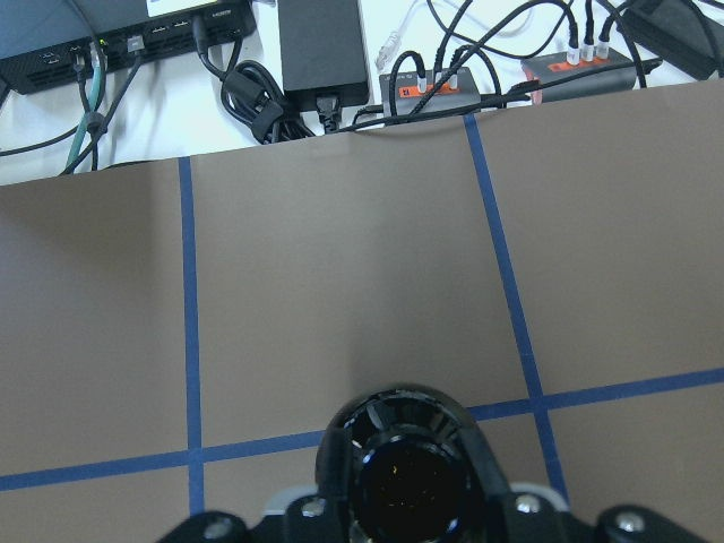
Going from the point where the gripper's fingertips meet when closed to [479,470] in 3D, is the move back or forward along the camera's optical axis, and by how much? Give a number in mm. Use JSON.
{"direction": "back", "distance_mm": 23}

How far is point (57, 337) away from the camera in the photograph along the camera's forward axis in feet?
1.297

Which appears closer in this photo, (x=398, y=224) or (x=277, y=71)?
(x=398, y=224)

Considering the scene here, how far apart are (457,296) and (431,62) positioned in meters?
0.282

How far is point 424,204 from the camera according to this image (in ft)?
1.371

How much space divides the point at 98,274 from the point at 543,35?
48.8 centimetres

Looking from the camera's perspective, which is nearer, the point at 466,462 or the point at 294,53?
the point at 466,462

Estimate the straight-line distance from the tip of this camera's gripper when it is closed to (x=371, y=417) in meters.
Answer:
0.019

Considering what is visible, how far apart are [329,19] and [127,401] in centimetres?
41.0

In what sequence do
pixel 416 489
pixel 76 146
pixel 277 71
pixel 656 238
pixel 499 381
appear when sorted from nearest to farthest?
pixel 416 489
pixel 499 381
pixel 656 238
pixel 76 146
pixel 277 71

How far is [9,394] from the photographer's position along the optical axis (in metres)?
0.383

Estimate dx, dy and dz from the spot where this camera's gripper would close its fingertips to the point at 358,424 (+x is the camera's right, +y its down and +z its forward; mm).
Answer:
(-15, -8, 11)

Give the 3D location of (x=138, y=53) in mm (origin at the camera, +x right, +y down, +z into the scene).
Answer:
(-231, -219, 528)

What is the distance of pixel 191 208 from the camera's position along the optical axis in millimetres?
425

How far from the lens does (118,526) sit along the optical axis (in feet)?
1.151

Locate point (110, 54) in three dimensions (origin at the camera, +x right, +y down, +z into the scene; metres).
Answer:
(-0.263, -0.221, 0.534)

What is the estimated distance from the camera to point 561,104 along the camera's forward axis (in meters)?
0.442

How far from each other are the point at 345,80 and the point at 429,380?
0.305m

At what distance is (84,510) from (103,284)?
0.162 meters

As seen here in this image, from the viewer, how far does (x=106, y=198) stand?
0.431m

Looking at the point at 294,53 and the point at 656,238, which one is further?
the point at 294,53

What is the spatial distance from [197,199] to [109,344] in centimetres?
13.1

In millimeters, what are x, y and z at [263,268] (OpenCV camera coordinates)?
(-81, -1, 406)

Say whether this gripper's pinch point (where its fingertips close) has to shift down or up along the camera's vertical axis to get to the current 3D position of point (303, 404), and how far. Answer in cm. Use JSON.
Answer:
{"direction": "down", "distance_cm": 3.7}

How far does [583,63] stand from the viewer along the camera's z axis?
509 millimetres

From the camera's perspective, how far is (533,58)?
53.3 centimetres

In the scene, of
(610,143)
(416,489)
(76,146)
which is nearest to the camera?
(416,489)
